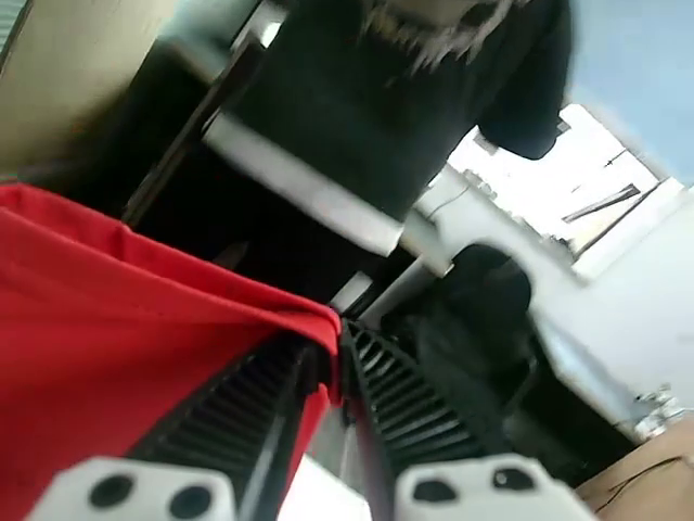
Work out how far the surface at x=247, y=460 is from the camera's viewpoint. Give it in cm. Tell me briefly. In camera coordinates, the surface at x=247, y=460 has a depth of 8.3 centimetres.
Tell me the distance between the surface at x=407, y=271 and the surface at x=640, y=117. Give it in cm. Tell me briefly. The distance of the surface at x=407, y=271 from the surface at x=640, y=117 is about 125.1 centimetres.
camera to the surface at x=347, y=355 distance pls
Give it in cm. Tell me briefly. The surface at x=347, y=355 sits 12.0 centimetres from the camera.
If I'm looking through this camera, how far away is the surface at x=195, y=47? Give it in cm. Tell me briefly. The depth of the surface at x=195, y=47 is 174.6 centimetres.
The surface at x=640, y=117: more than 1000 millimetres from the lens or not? Yes.
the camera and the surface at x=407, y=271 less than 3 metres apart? Yes.
